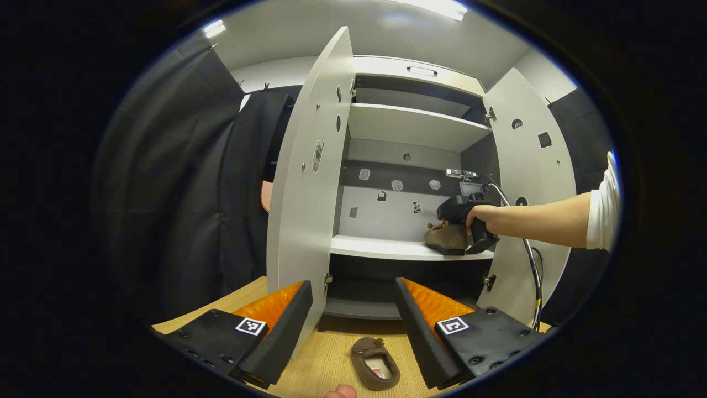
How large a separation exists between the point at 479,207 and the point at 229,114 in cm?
138.8

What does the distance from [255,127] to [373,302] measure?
1.307m

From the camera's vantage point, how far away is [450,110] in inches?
23.90

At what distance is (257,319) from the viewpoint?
7.2cm

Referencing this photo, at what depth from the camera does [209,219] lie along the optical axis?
0.725 m

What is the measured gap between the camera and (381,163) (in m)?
0.728

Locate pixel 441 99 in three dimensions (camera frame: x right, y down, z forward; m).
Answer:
(0.371, -0.482, 0.553)

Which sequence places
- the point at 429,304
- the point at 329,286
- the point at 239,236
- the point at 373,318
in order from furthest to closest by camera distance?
the point at 239,236 > the point at 329,286 > the point at 373,318 > the point at 429,304

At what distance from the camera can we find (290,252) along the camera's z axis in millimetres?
181

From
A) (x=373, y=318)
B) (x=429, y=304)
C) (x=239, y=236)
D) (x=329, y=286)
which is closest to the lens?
(x=429, y=304)

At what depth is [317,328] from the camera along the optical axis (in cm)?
40.4

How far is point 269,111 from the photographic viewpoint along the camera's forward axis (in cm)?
101.4

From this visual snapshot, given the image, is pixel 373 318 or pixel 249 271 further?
pixel 249 271

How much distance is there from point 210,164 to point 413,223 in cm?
111.1

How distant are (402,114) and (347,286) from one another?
26.97 inches

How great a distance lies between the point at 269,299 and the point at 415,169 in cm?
74.2

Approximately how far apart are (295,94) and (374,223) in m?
1.132

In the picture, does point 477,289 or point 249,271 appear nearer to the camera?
point 477,289

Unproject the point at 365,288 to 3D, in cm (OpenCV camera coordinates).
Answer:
(4.6, 34.4, 54.9)

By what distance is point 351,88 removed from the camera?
17.62 inches

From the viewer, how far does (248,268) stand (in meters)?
0.965

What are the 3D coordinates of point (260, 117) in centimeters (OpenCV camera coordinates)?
(-66.0, -68.7, 101.4)

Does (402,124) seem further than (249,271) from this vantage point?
No
